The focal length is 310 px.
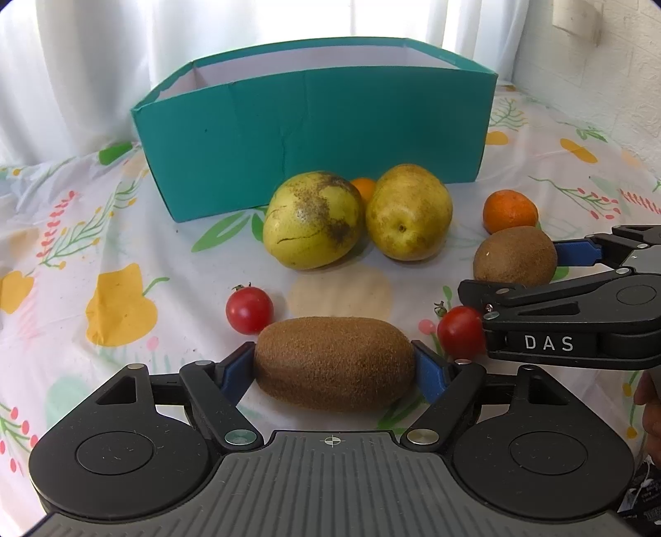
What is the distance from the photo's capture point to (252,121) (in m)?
0.187

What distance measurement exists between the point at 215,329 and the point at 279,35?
421mm

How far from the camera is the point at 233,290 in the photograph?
19.3 cm

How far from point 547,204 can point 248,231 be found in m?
0.281

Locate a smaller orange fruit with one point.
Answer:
[364, 188]

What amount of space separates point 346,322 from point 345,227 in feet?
0.207

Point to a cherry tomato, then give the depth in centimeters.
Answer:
(249,310), 16.0 centimeters

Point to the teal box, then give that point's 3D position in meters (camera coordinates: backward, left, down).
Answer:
(314, 136), at (-0.206, 0.014, -0.096)

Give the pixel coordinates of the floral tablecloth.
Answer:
(124, 231)

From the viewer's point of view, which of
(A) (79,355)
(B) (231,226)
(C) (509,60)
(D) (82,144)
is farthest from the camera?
(C) (509,60)

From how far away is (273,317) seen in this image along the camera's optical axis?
7.09 inches

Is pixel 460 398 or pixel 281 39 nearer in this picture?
pixel 460 398

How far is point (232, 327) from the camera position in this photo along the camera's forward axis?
16.2 centimetres

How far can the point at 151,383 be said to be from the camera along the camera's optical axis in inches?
3.18

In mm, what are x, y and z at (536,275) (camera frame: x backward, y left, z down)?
(-156, -121, 2)

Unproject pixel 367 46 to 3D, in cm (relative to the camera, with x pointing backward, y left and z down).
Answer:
(-32.0, -4.4, -29.1)

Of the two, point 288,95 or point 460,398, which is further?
point 288,95

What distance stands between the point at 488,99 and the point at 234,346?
26.2cm

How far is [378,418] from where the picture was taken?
0.138 meters

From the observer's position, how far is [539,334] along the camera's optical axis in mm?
97

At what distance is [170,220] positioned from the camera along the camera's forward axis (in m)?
0.241
